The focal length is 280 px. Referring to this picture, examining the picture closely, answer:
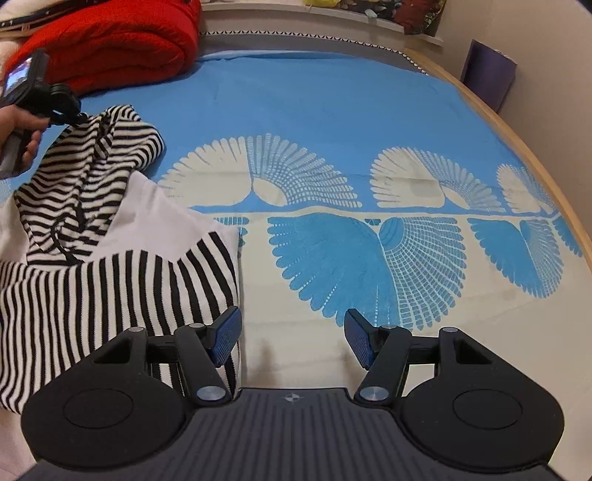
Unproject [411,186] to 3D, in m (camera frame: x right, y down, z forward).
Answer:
(0.173, -0.094, 0.380)

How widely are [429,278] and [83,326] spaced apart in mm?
368

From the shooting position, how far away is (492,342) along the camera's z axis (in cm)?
24.4

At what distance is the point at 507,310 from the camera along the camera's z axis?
0.885ft

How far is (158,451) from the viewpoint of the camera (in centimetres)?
3.6

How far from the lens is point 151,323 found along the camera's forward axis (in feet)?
0.716

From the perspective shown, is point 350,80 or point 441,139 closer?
point 441,139

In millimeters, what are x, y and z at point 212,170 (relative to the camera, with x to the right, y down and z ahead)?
(-113, -109, 358)

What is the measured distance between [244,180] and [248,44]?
0.721 m

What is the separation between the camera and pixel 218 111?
1.478ft

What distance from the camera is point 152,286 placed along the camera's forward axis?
9.21 inches

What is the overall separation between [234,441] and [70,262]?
0.315 metres

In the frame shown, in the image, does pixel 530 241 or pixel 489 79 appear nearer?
pixel 530 241

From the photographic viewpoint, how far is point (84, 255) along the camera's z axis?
252mm

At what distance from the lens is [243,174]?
0.356 metres

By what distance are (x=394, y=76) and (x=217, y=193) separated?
27.53 inches

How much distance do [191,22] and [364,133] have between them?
587 mm

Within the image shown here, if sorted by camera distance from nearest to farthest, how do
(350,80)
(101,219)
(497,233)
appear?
(101,219) → (497,233) → (350,80)

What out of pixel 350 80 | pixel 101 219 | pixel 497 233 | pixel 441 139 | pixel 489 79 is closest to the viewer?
pixel 101 219

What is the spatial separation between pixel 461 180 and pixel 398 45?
3.084 ft

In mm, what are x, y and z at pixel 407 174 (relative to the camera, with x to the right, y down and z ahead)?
(174, -116, 395)

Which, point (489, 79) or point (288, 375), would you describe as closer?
point (288, 375)

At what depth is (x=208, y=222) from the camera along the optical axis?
28.4 centimetres
